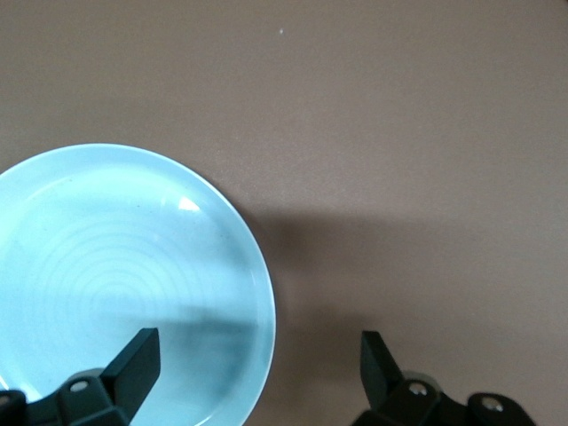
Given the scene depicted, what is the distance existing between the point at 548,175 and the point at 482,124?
46 millimetres

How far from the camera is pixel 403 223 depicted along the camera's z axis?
0.633 ft

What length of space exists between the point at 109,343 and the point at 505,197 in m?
0.24

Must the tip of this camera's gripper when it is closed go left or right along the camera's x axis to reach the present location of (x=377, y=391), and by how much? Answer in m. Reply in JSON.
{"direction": "right", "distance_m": 0.043}

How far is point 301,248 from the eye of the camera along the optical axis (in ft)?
0.64

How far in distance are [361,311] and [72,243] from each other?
6.72 inches

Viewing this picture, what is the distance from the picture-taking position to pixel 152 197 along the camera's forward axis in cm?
19.4

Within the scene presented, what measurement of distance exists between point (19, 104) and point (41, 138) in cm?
2.4

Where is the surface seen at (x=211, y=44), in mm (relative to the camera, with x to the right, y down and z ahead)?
(-42, -97, 194)

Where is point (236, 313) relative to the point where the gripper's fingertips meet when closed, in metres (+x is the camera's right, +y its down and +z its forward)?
(-0.017, -0.004, 0.030)

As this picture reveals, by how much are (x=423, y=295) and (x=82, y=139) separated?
21.5 centimetres

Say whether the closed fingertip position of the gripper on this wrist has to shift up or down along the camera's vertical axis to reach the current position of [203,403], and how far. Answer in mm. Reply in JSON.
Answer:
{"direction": "down", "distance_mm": 49}

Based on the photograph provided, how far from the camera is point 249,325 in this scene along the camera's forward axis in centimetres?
19.3

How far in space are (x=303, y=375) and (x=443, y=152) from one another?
15.0 cm

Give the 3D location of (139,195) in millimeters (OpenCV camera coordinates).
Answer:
(-83, -11, 194)

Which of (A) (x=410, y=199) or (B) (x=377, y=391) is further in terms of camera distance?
(A) (x=410, y=199)

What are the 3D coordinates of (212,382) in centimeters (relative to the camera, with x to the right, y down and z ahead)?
(-4.2, 9.6, 19.6)

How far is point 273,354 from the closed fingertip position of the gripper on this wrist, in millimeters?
39

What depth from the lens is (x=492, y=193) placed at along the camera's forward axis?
0.19 m

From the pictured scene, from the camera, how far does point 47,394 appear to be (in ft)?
0.65

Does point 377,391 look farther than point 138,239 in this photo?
No

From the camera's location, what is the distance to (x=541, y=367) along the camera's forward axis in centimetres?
19.2

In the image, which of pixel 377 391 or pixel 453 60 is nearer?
pixel 377 391

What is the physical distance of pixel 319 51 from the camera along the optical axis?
0.633ft

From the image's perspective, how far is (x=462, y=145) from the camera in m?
0.19
